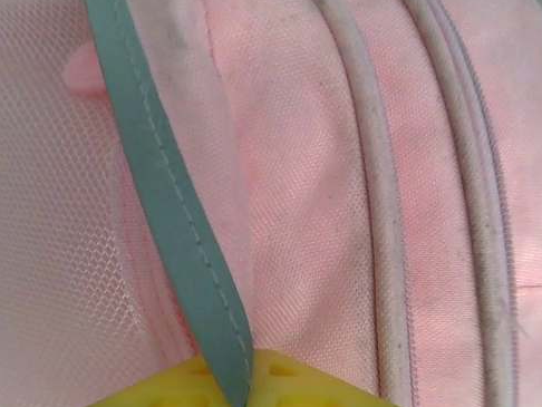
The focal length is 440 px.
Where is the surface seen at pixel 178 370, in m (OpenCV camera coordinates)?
(-0.017, 0.030, 0.078)

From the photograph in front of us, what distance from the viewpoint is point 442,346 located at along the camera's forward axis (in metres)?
0.110

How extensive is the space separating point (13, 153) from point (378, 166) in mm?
79

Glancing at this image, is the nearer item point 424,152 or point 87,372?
point 87,372

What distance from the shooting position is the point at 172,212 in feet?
0.232

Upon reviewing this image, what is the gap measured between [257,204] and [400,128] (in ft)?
0.148

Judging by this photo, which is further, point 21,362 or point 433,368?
point 433,368

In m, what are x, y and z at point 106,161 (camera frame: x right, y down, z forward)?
(-0.031, -0.008, 0.082)

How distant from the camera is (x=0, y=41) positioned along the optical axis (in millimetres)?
85

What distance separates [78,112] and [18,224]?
1.06 inches

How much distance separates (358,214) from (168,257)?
5.0 cm

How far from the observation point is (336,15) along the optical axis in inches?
4.15

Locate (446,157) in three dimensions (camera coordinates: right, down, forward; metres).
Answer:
(0.045, -0.012, 0.116)

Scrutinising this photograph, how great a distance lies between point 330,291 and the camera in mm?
101

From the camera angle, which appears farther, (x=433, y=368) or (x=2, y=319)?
(x=433, y=368)

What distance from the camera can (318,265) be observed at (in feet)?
0.331

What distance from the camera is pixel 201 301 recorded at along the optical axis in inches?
2.72

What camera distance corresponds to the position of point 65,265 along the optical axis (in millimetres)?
86

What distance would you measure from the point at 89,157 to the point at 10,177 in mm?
19

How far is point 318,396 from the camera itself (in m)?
0.072
